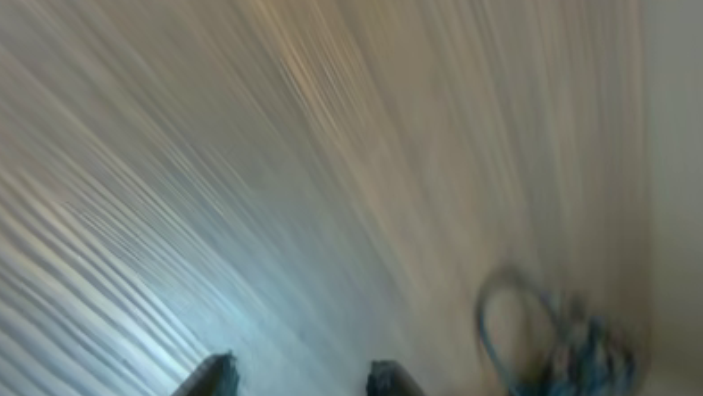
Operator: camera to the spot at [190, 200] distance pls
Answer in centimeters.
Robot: ~26.7 cm
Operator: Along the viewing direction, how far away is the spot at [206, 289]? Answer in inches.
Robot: ~11.4 in
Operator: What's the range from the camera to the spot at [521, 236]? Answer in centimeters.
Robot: ~52.9 cm
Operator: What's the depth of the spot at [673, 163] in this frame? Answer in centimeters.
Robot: ~69.7 cm
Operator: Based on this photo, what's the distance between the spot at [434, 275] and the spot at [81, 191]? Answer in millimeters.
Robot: ~282 mm
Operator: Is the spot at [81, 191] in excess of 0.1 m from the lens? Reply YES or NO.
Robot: YES
